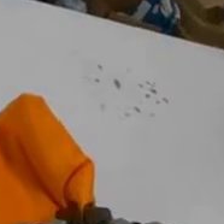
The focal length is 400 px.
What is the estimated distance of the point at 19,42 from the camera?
441mm

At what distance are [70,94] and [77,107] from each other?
0.75 inches

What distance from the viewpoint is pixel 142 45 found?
0.599 metres

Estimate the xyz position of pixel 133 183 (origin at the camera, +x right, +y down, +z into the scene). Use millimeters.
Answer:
(18, 66, 369)

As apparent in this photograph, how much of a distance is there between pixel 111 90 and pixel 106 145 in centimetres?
9.4

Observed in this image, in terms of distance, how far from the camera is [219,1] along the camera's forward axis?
2.121 m

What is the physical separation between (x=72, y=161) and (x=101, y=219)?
0.049 metres

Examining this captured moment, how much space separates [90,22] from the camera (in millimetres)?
567

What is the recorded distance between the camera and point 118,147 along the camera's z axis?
1.299ft

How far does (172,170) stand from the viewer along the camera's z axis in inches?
16.35

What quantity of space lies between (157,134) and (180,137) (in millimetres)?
33

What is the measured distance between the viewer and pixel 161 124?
469mm

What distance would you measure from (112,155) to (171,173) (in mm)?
68

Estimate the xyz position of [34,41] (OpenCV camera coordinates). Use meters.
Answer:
(-0.092, -0.082, 0.458)

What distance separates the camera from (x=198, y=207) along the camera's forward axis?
1.291 ft

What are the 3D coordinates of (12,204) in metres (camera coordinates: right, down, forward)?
(-0.070, 0.065, 0.272)

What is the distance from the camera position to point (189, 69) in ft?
2.035
